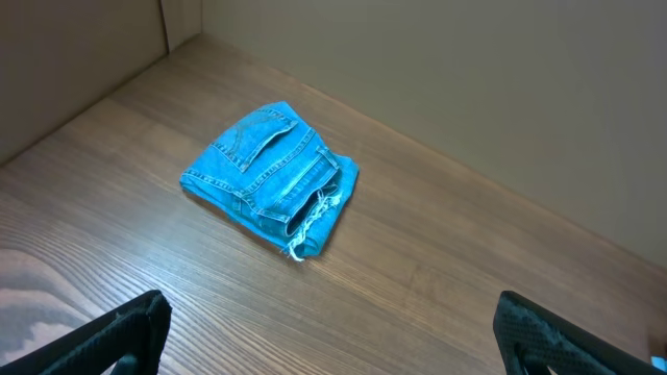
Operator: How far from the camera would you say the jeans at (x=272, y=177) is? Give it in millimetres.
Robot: Close to 525 mm.
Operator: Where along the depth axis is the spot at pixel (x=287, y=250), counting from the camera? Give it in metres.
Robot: About 0.501 m.
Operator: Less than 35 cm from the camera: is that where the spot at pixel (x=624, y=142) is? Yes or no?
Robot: no
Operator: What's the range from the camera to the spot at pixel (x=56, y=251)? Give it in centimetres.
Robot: The camera is 44.6 cm from the spot at pixel (x=56, y=251).
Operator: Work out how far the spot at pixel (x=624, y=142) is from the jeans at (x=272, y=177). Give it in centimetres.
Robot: Somewhere around 59.2 cm.
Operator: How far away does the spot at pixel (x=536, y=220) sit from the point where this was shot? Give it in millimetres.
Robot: It's roughly 709 mm from the lens.
